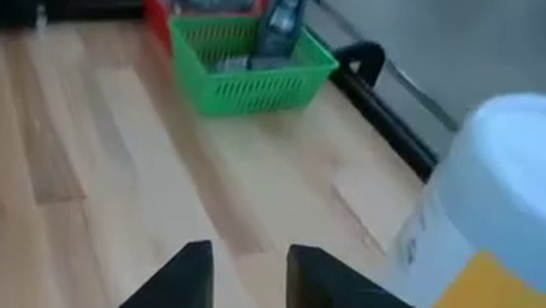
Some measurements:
Input: Which is closer to the camera if you compare pixel x=380, y=82 and pixel x=165, y=240?
Output: Pixel x=165, y=240.
Input: Is the distance from the camera to pixel x=35, y=242 greater than the distance to pixel x=447, y=77?
Output: Nope.
Input: Next, the distance between pixel x=35, y=242 and pixel x=86, y=4. Use centimeters. Round it.
Output: 36 cm.
